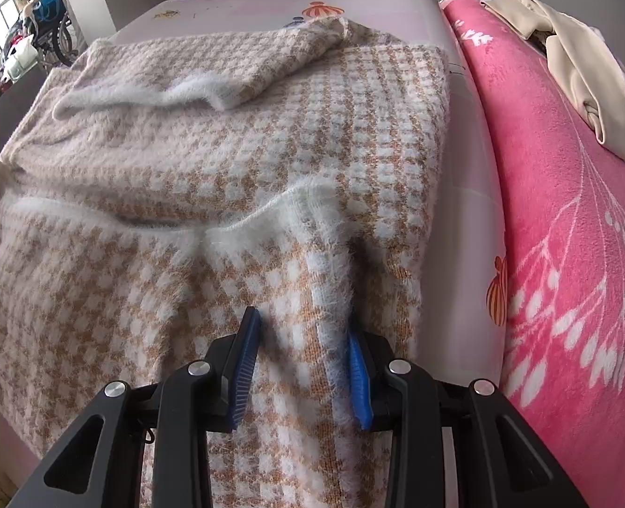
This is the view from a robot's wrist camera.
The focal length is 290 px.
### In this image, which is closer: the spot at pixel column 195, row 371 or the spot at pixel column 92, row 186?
The spot at pixel column 195, row 371.

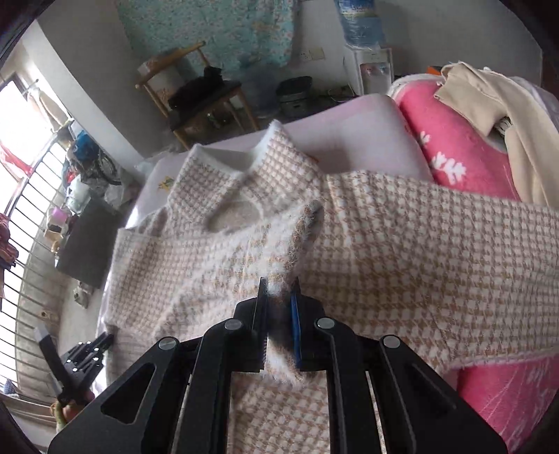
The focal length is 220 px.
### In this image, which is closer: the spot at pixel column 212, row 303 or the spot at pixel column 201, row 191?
The spot at pixel column 212, row 303.

